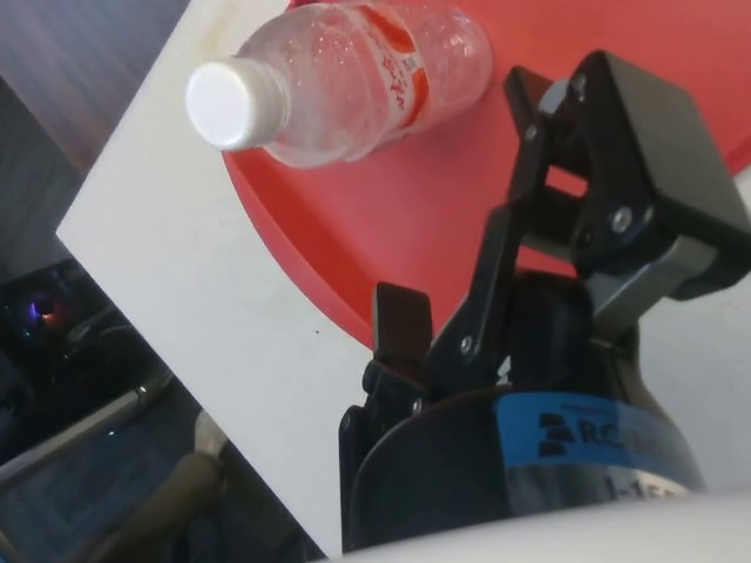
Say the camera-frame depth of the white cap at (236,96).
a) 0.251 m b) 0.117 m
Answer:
a) 0.251 m
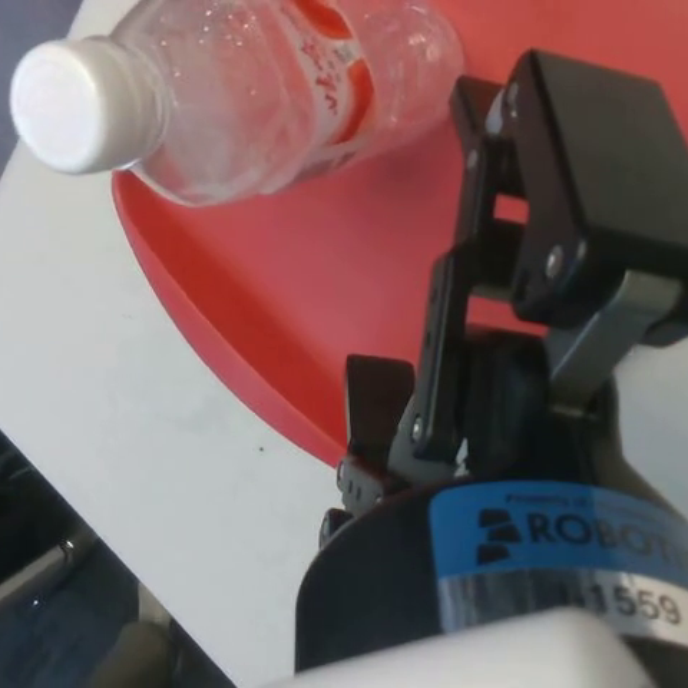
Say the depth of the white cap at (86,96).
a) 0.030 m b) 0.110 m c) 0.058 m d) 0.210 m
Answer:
d) 0.210 m
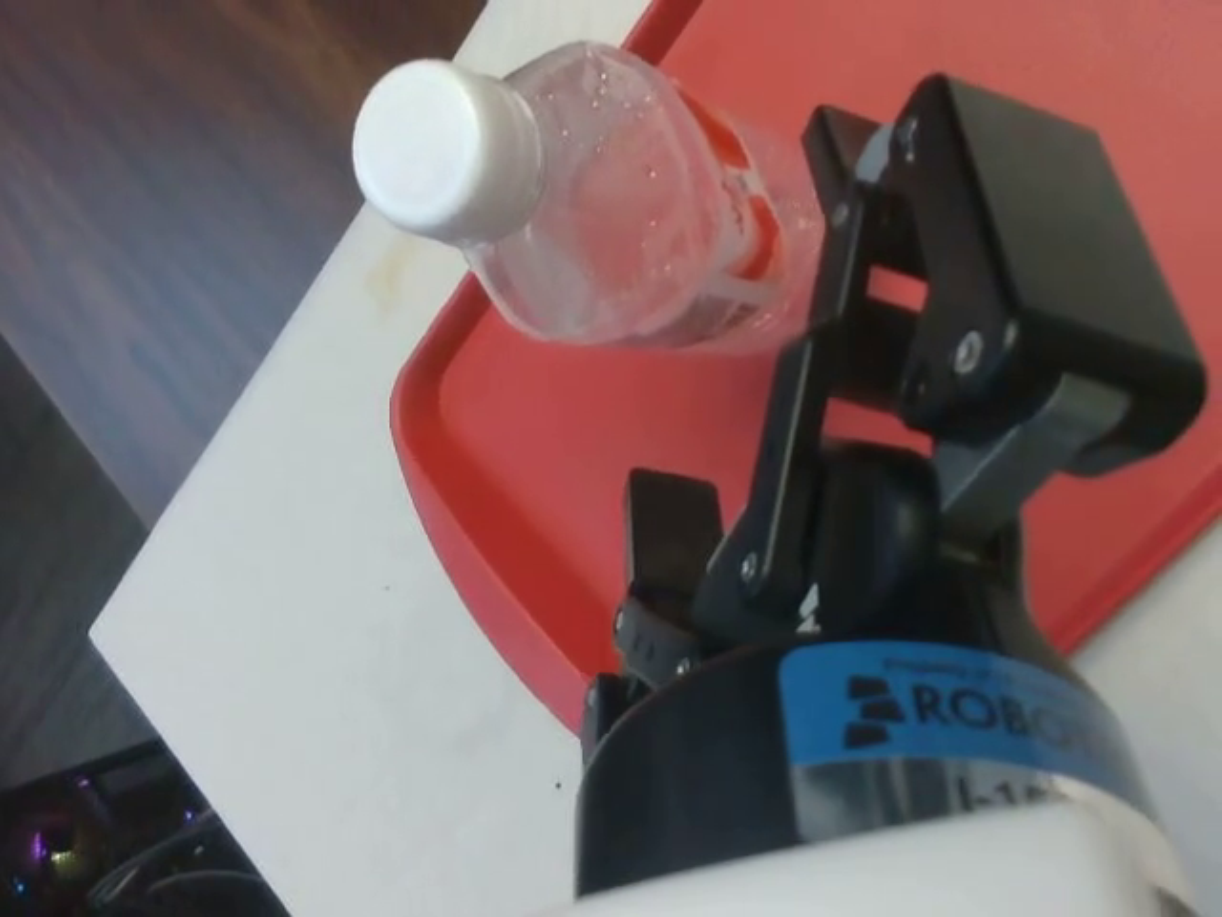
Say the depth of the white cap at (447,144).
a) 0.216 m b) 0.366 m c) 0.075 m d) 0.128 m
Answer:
a) 0.216 m
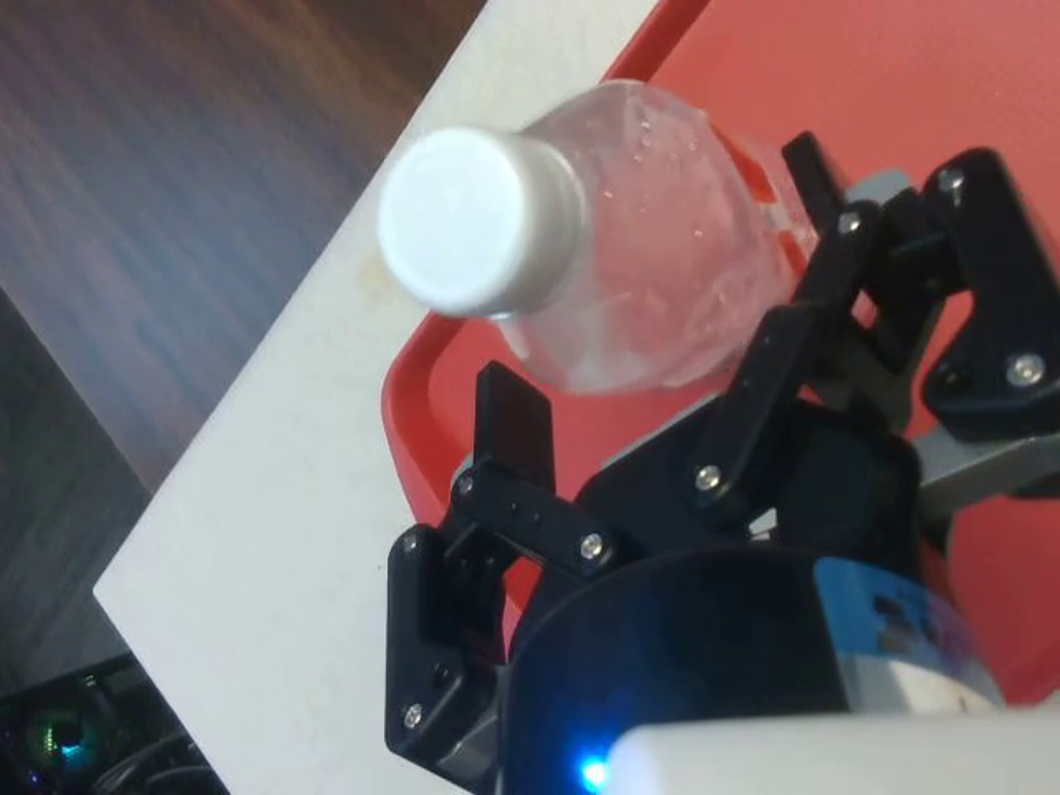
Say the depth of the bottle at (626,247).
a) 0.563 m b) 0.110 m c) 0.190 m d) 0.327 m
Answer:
c) 0.190 m
